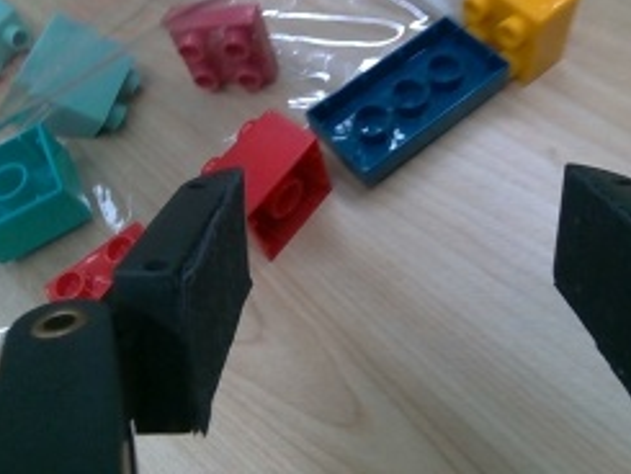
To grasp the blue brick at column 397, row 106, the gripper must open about 3.2 cm.
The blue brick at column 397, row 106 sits 18.2 cm from the camera.
